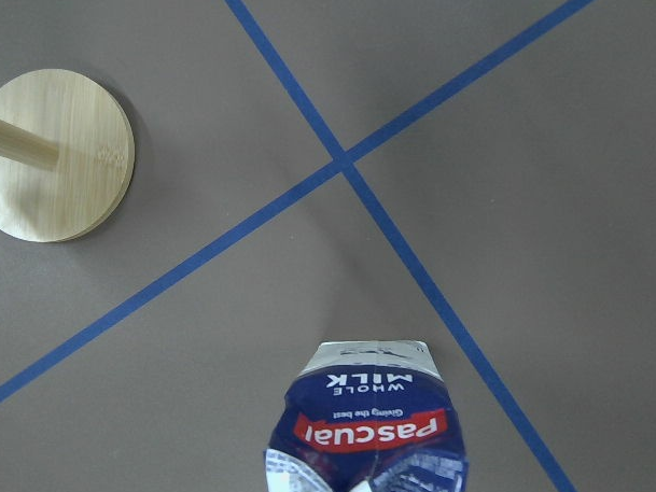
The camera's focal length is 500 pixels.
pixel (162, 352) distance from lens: 35.8 centimetres
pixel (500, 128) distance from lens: 34.2 centimetres
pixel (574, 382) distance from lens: 32.7 centimetres
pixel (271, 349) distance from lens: 34.9 centimetres
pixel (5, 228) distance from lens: 36.2 centimetres
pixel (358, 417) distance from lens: 18.9 centimetres
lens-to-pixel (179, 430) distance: 35.3 centimetres
